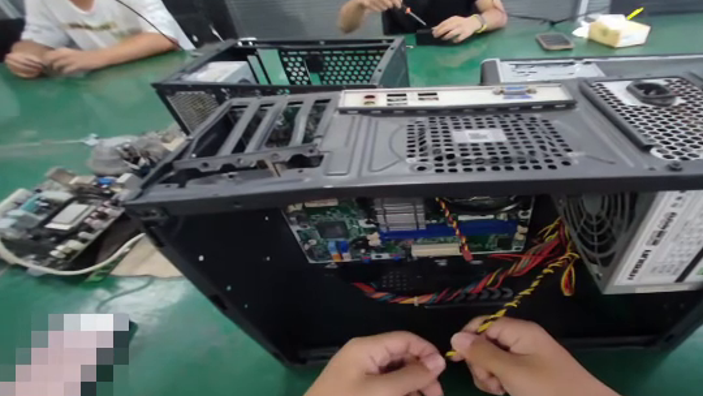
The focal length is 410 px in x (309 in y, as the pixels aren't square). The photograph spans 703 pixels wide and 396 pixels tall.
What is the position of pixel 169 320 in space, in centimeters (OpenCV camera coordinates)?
(-19.1, 17.6, 46.8)

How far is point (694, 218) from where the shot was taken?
192 mm

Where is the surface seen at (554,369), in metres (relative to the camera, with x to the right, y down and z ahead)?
(0.141, 0.158, 0.255)

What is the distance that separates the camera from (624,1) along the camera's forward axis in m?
1.496

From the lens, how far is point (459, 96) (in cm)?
28.5

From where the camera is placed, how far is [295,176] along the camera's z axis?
208 mm

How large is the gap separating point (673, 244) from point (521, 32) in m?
1.374

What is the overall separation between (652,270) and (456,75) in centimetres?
116.9

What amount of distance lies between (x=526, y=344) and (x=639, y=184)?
0.606 feet

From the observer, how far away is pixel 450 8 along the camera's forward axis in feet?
4.757

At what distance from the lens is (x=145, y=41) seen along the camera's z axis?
5.107ft

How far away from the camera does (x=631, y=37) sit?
1.031 m

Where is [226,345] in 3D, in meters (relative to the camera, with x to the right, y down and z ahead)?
(-0.120, 0.194, 0.416)

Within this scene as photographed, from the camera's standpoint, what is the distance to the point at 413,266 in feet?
1.525

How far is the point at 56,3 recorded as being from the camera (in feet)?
5.244
